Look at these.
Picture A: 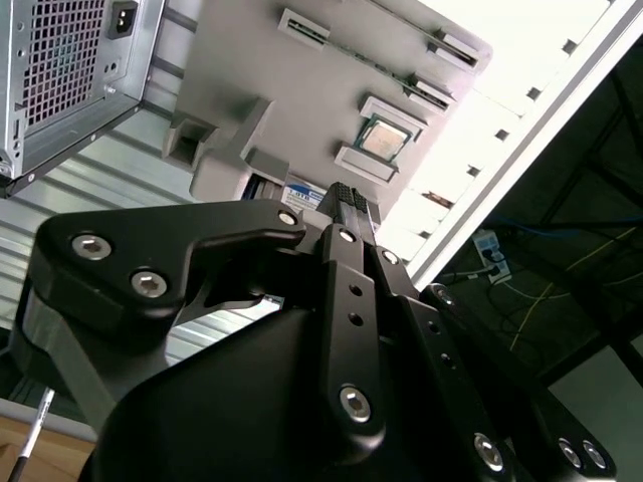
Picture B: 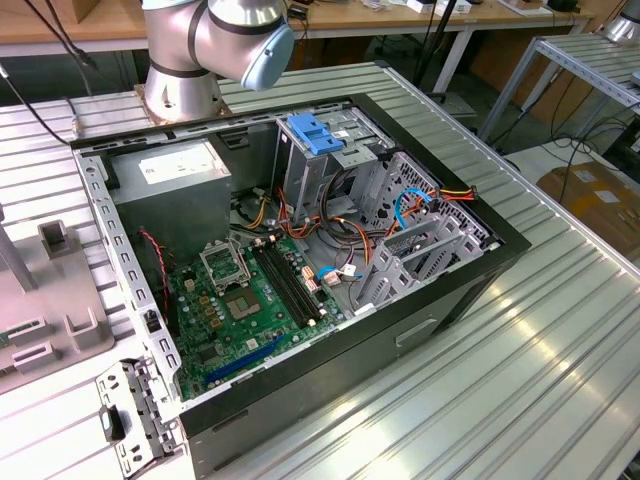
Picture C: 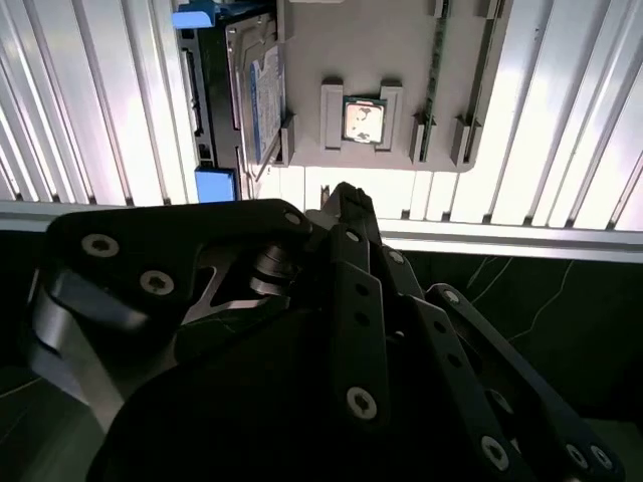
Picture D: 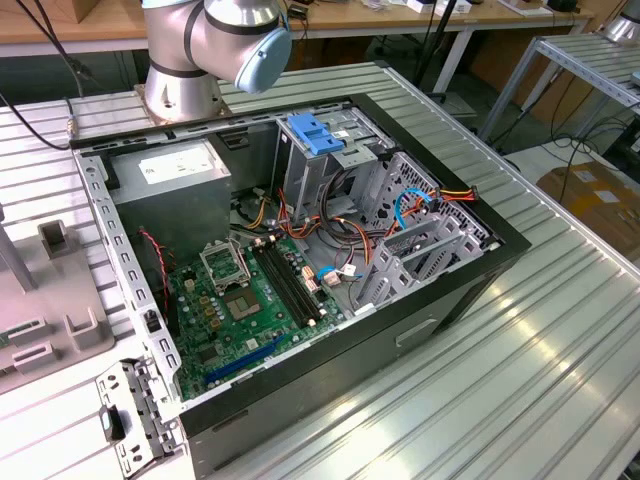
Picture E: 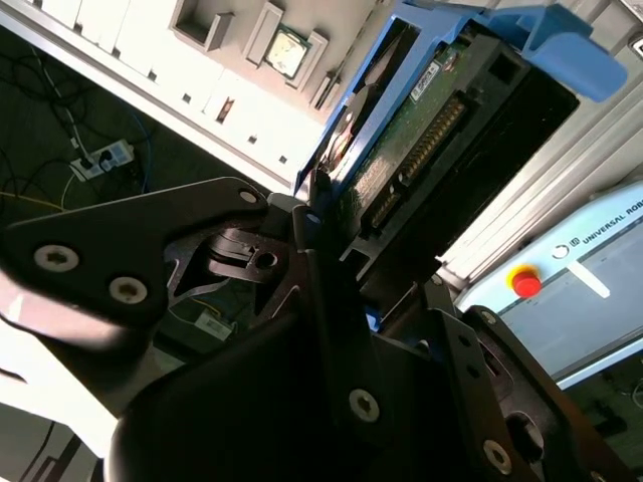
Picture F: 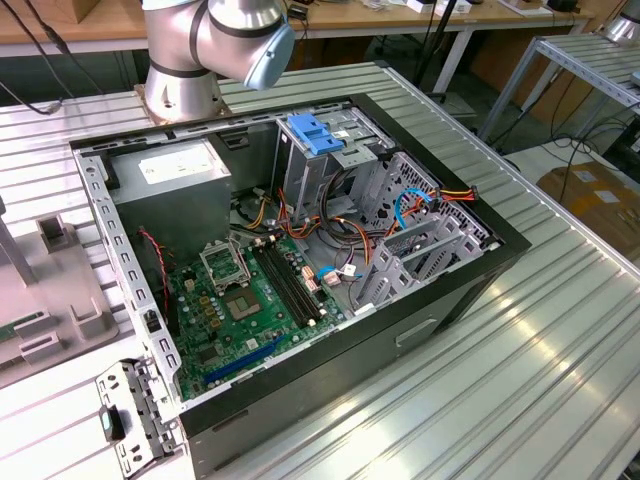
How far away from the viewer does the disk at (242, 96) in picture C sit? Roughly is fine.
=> 199 mm
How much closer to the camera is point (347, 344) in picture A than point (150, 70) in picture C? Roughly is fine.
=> 258 mm
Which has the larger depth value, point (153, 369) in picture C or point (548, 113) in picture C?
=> Point (548, 113) in picture C
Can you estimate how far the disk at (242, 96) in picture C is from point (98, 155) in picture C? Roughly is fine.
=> 251 mm
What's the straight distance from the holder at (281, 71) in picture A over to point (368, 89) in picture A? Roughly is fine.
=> 73 mm
